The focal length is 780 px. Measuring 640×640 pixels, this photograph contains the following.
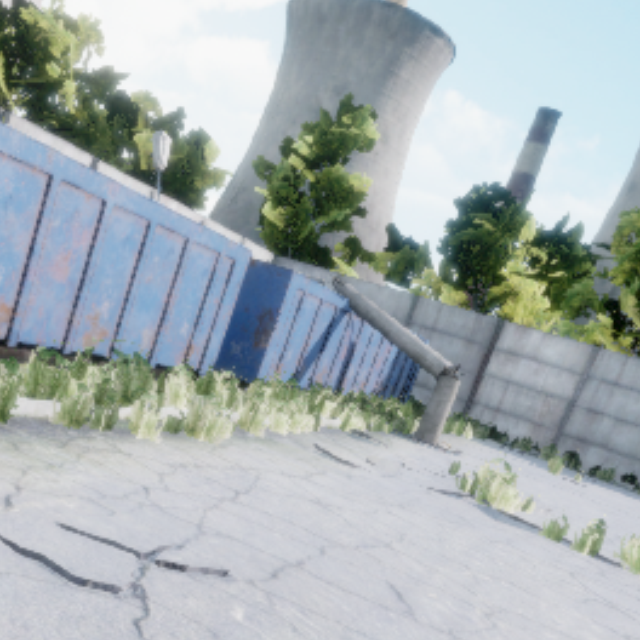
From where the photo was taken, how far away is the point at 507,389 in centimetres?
2693

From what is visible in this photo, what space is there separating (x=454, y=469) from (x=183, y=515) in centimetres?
798

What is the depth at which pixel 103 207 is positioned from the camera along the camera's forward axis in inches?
358

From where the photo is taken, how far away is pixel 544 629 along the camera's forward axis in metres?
5.25

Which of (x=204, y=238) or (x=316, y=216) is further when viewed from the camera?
(x=316, y=216)

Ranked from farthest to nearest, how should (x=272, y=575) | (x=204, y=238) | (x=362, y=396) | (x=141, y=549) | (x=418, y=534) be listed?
(x=362, y=396) > (x=204, y=238) > (x=418, y=534) > (x=272, y=575) > (x=141, y=549)

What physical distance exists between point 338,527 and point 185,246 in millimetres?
5919

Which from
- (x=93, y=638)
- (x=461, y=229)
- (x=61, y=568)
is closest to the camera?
(x=93, y=638)

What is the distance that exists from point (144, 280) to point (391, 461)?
13.5 feet

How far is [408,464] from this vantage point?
11438 mm

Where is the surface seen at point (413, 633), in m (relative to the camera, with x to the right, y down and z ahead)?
(0.51, 1.72, 4.16)

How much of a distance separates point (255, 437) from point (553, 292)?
22.8 metres

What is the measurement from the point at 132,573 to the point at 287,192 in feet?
91.1

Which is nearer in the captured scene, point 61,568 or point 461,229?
point 61,568

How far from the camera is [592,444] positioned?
25.9 metres

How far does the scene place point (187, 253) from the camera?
36.2ft

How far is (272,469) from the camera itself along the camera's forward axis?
758 cm

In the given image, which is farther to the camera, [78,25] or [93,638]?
[78,25]

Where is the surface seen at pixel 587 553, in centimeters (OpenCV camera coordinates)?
(296, 268, 907)

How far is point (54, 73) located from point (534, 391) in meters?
17.3

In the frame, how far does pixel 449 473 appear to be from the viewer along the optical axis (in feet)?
40.0

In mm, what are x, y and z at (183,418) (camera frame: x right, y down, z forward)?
(-1375, 983, 7600)

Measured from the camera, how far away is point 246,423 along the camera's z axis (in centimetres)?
945
